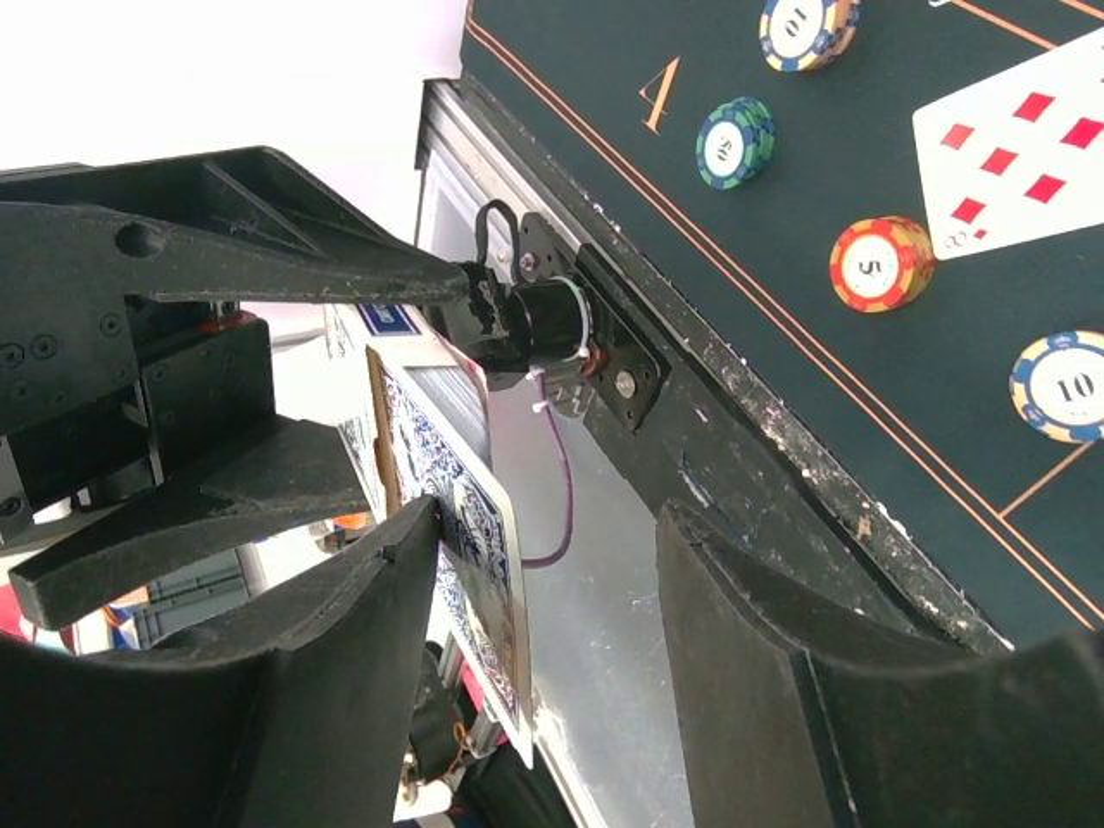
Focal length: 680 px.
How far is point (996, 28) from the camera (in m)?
0.252
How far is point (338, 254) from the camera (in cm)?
18.3
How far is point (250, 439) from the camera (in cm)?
22.8
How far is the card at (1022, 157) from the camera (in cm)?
25.7
